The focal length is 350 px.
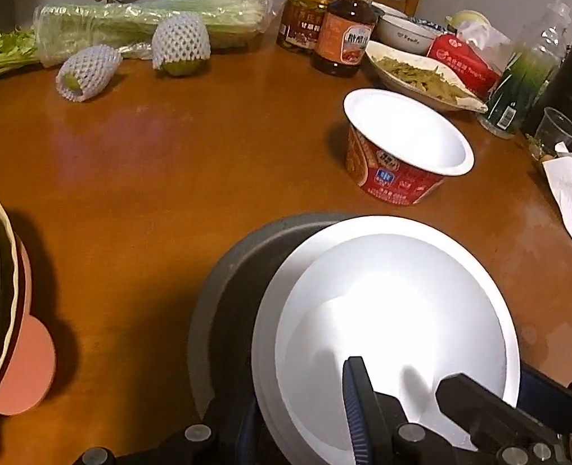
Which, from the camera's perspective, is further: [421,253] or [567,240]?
[567,240]

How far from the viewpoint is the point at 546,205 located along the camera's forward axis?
1.103ft

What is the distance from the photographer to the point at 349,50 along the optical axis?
0.371 metres

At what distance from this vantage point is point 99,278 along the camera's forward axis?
17.5 cm

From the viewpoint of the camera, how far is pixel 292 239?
16.1 cm

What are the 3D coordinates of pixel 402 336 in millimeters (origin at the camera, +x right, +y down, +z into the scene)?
(53, 47, 145)

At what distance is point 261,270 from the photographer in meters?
0.149

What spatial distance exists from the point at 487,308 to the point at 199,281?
0.147 metres

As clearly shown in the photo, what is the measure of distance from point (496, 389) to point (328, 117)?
0.932 ft

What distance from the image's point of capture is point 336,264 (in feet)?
0.433

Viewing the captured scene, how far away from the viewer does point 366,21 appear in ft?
1.135

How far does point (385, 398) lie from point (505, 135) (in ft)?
1.541

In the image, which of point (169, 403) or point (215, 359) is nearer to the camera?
point (215, 359)

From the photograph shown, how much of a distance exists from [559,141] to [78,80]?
580 mm

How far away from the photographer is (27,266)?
5.44 inches

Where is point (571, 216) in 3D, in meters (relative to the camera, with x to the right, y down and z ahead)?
(0.346, -0.034, 0.316)

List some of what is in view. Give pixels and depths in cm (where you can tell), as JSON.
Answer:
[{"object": "grey metal bowl", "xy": [226, 312], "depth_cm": 13.2}, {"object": "red paper bowl", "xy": [406, 149]}, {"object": "pink mat", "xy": [30, 369], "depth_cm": 11.0}, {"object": "round wooden table", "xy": [142, 155], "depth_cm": 24.5}, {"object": "sauce bottle", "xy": [347, 31], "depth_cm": 35.3}]

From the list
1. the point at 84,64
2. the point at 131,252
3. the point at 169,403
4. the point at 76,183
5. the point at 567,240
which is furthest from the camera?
the point at 567,240
